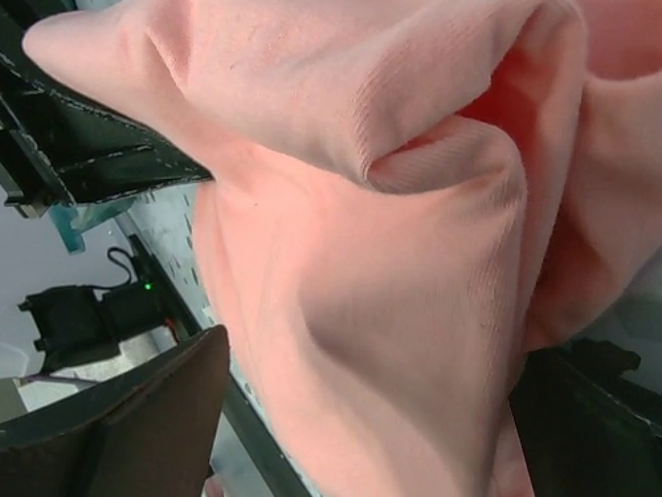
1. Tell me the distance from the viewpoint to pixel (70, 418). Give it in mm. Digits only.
83
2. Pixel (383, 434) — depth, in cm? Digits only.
12.2
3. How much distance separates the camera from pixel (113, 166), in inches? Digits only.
11.1
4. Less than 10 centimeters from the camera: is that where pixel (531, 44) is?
Yes.
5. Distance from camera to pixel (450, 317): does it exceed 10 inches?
No.
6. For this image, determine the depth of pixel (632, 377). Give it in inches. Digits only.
4.5
